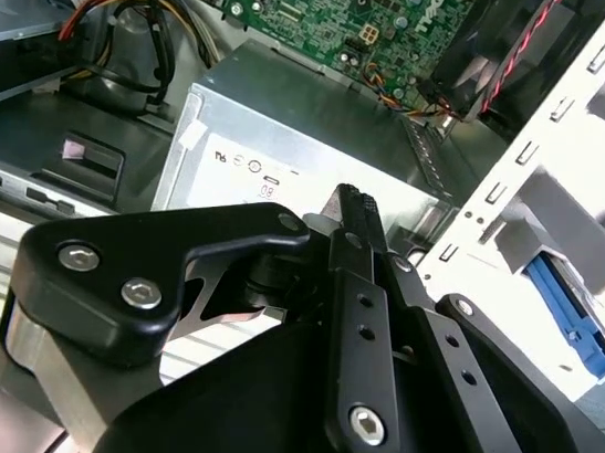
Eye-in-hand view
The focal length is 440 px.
(1) point column 404, row 40 or point column 603, row 390 nearer to camera
a. point column 404, row 40
b. point column 603, row 390
Solution: a.
(2) Which of these two is further from the camera: point column 254, row 354, point column 267, row 72?
a. point column 267, row 72
b. point column 254, row 354
Solution: a.
(3) Based on this photo, what's the distance between point column 41, row 440 and point column 404, row 40?
a. 45.7 centimetres
b. 25.2 centimetres
Solution: a.
(4) Distance of point column 254, row 354 relative to point column 603, row 390?
a. 208.6 centimetres
b. 385.1 centimetres
Solution: a.
(5) Quick one: point column 364, row 164 nearer the lens than point column 41, row 440?
a. Yes
b. No
Solution: a.
(6) does point column 423, row 445 sit further than 20 centimetres away from the lens
a. No
b. Yes
Solution: a.
(7) Determine the distance from point column 364, row 164 to point column 267, row 72.
a. 19.5 centimetres
b. 10.1 centimetres
c. 5.2 centimetres
Solution: b.
